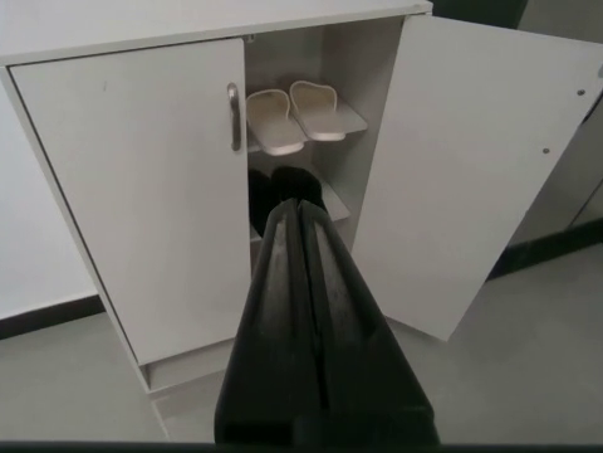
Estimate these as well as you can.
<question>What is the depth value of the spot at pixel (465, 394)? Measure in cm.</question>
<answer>~96.5 cm.</answer>
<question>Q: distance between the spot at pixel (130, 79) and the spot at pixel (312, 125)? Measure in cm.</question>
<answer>~30.3 cm.</answer>
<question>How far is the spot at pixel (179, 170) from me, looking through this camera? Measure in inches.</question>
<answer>~20.0 in.</answer>
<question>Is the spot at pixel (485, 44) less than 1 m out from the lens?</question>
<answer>Yes.</answer>
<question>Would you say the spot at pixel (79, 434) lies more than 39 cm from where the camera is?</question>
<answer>Yes.</answer>
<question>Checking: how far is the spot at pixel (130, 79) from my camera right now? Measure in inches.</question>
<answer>~16.2 in.</answer>
